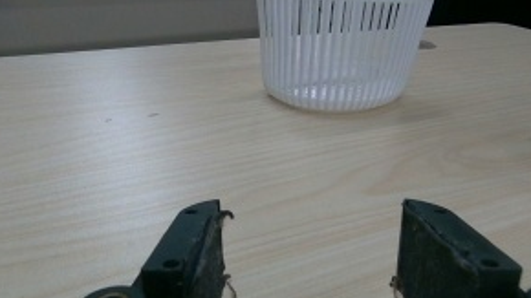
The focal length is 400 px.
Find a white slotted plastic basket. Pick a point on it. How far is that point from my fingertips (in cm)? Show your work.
Where the fingertips would meet: pixel (313, 227), depth ≈ 11.4 cm
White slotted plastic basket: pixel (341, 28), depth ≈ 27.4 cm
Forward = object depth - fingertip depth = 27.4 - 11.4 = 16.0 cm
Right of the fingertips ≈ 3.3 cm
Down from the fingertips ≈ -12.8 cm
Straight-line distance = √(forward² + right² + down²) = √(16.0² + 3.3² + (-12.8)²) = 20.8 cm
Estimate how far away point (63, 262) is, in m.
0.177
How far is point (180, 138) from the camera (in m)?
0.278
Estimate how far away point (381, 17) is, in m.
0.276
